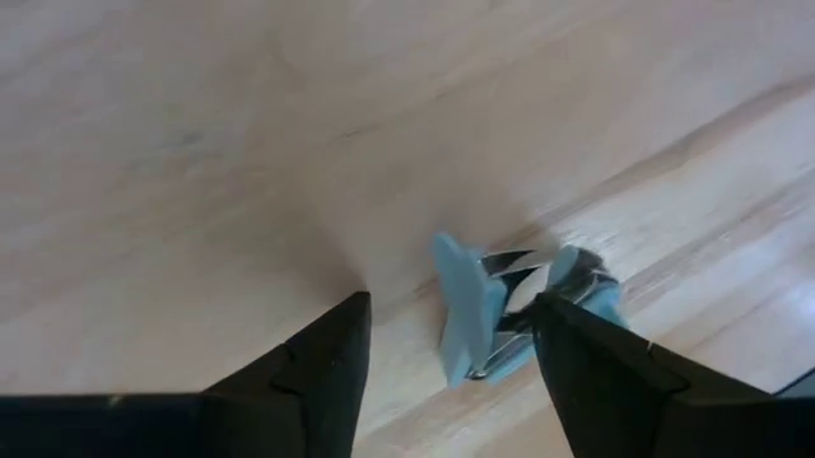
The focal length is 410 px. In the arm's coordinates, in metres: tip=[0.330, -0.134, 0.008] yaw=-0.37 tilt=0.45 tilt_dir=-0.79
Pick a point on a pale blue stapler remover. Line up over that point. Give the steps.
Pale blue stapler remover: pixel (478, 317)
Going straight down, the gripper lands at: (439, 293)
Gap right in the image ~ 0.006 m
Gap up in the image ~ -0.002 m
Image right, in the arm's axes = (cos(yaw), sin(yaw)) = (cos(-0.37), sin(-0.37)) = (0.932, -0.362)
Image up, in the arm's axes = (-sin(yaw), cos(yaw)) = (0.362, 0.932)
Move = gap right * image right + gap up * image up = 0.006 * (0.932, -0.362) + (-0.002) * (0.362, 0.932) = (0.005, -0.004) m
Goal = tip + move = (0.330, -0.134) + (0.005, -0.004) = (0.335, -0.138) m
Length of the move = sqrt(0.005**2 + (-0.004)**2) = 0.006 m
Lined up to begin with (within 0.02 m)? 0.006 < 0.02, so yes
